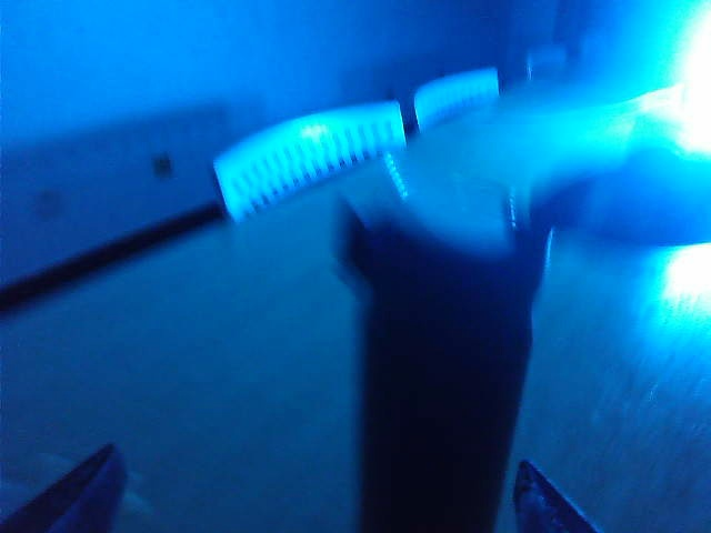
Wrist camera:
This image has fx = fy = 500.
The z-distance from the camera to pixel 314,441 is 36 cm.
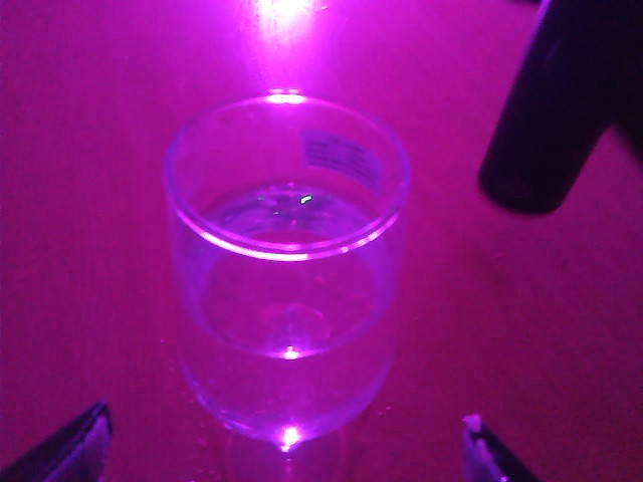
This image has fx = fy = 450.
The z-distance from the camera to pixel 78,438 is 8 cm.
